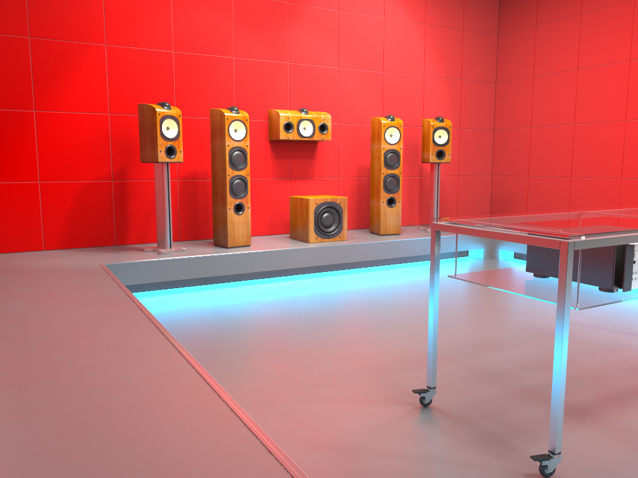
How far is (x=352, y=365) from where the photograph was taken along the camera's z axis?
243 cm

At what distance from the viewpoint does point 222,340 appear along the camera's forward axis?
2.77 metres

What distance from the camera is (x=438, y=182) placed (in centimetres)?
511

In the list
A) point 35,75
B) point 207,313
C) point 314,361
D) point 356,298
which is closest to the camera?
point 314,361

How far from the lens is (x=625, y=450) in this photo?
1.71 m

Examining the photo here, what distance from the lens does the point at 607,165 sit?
4944 mm

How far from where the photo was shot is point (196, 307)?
3419 millimetres

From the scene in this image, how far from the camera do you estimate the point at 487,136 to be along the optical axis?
6.03 meters

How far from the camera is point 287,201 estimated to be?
16.2ft

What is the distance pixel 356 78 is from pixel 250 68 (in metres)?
1.06

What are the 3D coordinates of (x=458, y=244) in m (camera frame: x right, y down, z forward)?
(1.25, 0.05, 4.95)

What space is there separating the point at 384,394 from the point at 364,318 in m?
1.04

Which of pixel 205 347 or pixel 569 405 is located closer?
pixel 569 405

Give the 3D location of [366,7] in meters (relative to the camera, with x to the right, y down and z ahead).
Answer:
(0.43, -2.14, 5.10)

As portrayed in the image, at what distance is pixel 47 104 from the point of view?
3936 mm

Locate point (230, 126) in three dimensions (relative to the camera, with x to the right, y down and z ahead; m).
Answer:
(-0.65, -0.82, 4.03)

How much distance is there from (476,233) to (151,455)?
3.72ft

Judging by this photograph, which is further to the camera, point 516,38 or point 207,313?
point 516,38

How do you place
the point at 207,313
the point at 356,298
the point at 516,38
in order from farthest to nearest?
the point at 516,38 > the point at 356,298 > the point at 207,313

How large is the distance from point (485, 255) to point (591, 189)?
114 centimetres

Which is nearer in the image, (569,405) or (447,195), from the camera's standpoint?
(569,405)

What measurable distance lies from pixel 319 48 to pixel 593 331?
330 cm

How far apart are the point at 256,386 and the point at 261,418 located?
28cm
